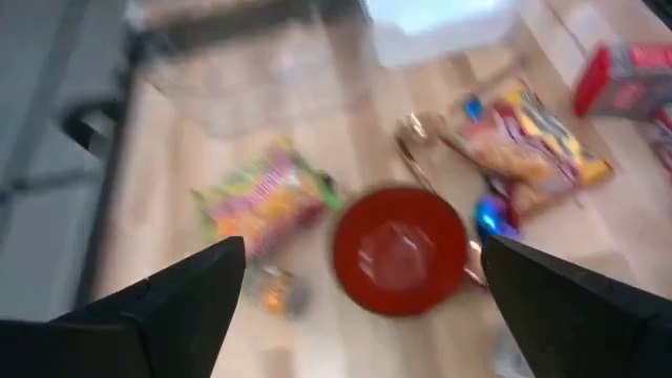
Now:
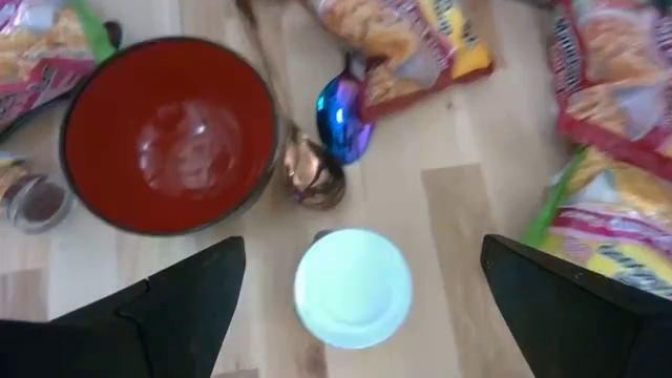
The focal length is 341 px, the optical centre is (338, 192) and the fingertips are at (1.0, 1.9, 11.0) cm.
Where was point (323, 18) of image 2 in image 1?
[474, 157]
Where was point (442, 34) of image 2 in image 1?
[567, 156]
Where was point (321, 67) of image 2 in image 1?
[468, 187]
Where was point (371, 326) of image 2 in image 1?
out of view
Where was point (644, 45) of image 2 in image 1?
out of view
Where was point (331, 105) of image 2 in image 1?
[485, 215]
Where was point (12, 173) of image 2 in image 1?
[283, 280]
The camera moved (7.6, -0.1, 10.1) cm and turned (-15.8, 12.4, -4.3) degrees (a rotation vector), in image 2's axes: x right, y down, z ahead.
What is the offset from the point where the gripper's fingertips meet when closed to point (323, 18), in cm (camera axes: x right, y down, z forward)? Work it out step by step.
Match in image 1: (474, 157)
Lens distortion: small
Without the rotation = (474, 157) rotated by (15.8, -12.4, 4.3) degrees = (405, 70)
Disparity in x = 405 - 323 = 82 px
Pixels from centre = 405 - 338 = 67 px
Depth = (focal length * move right - pixels from centre * move ahead) / disparity = (341 * 7.6 - 67 * 10.1) / 82 = (2591.6 - 676.7) / 82 = 1914.9 / 82 = 23.4 cm
Right of the camera = (x - centre x) * depth / focal length = (323 - 338) * 23.4 / 341 = -1.0 cm
Down from the camera = (y - centre y) * depth / focal length = (18 - 192) * 23.4 / 341 = -11.9 cm
From the fingertips = (right, down, depth) - fingertips = (-1.0, -11.9, 23.4) - (1.0, 1.9, 11.0) = (-2.0, -13.8, 12.4) cm
Between the fingers? no
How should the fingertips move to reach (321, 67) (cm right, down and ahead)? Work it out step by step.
Match in image 1: (468, 187)
Lens distortion: small
Without the rotation = (468, 187) rotated by (15.8, -12.4, 4.3) degrees = (395, 100)
Disparity in x = 395 - 321 = 74 px
Pixels from centre = 395 - 338 = 57 px
Depth = (focal length * move right - pixels from centre * move ahead) / disparity = (341 * 7.6 - 57 * 10.1) / 74 = (2591.6 - 575.7) / 74 = 2015.9 / 74 = 27.2 cm
Right of the camera = (x - centre x) * depth / focal length = (321 - 338) * 27.2 / 341 = -1.4 cm
Down from the camera = (y - centre y) * depth / focal length = (67 - 192) * 27.2 / 341 = -10.0 cm
From the fingertips = (right, down, depth) - fingertips = (-1.4, -10.0, 27.2) - (1.0, 1.9, 11.0) = (-2.4, -11.9, 16.2) cm
Between the fingers? no
